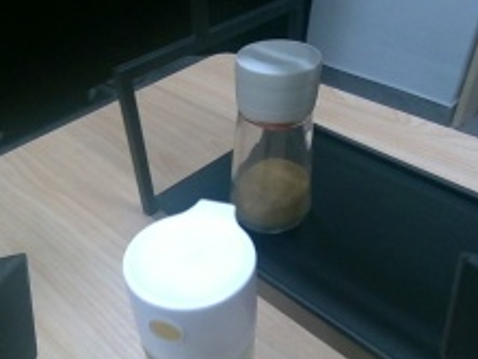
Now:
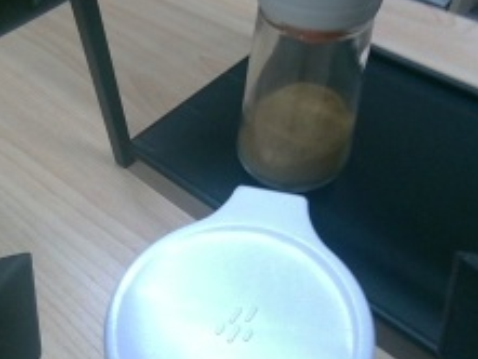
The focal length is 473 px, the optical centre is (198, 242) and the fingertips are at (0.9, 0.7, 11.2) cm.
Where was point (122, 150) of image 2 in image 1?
[148, 202]
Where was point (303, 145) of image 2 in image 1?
[273, 199]
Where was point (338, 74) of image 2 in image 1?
[294, 151]
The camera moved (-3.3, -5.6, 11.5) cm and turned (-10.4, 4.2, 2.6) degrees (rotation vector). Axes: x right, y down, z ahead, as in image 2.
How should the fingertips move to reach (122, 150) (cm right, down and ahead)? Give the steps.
Same point in image 1: (148, 202)
Lens distortion: small
With the camera's turn undone = (148, 202) rotated by (10.4, -4.2, -2.6) degrees = (106, 116)
Disparity in y = 116 - 150 = -34 px
Pixels from centre = 116 - 242 = -126 px
Depth = (focal length * move down - pixels from centre * move ahead) / disparity = (473 * (-5.6) - (-126) * 11.5) / (-34) = (-2648.8 - (-1449)) / (-34) = -1199.8 / (-34) = 35.3 cm
Right of the camera = (x - centre x) * depth / focal length = (122 - 198) * 35.3 / 473 = -5.7 cm
Down from the camera = (y - centre y) * depth / focal length = (150 - 242) * 35.3 / 473 = -6.9 cm
Offset = (right, down, depth) - fingertips = (-5.7, -6.9, 35.3) - (0.9, 0.7, 11.2) = (-6.6, -7.6, 24.1) cm
Between the fingers? no
